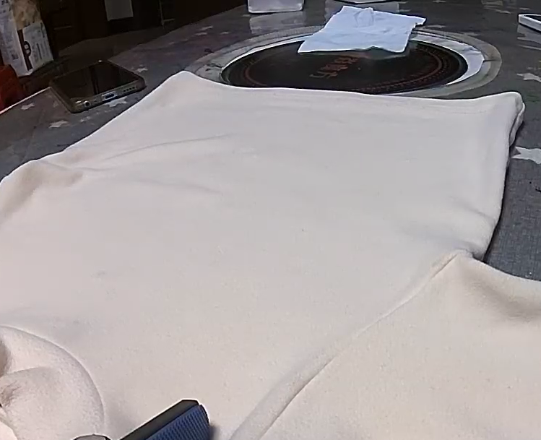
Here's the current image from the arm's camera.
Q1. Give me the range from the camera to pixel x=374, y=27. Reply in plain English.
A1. 59.6 cm, roughly.

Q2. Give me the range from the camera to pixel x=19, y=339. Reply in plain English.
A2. 18.1 cm, roughly.

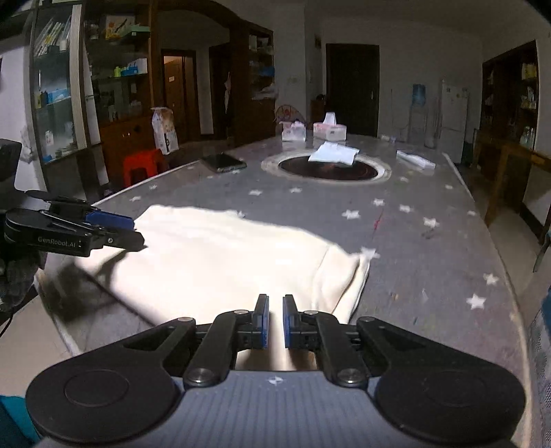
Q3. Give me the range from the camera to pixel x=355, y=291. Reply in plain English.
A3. 19.7 cm, roughly.

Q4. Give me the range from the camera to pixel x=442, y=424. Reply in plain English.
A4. 3.1 cm, roughly.

